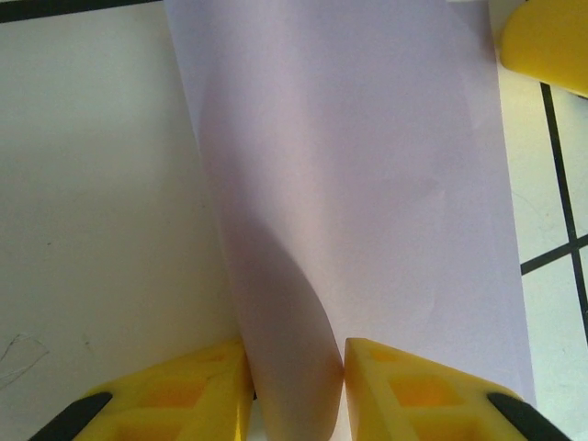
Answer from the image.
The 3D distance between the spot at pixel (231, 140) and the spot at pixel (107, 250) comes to 1.5 in.
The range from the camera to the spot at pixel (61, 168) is 3.1 in.
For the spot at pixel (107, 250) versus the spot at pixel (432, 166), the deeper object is the spot at pixel (432, 166).
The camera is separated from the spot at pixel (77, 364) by 3.2 in.
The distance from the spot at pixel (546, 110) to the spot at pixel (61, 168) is 5.6 in.
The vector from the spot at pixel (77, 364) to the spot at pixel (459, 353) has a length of 4.2 in.
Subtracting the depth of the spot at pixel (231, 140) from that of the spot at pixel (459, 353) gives 1.0 in.
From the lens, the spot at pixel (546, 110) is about 4.7 in away.
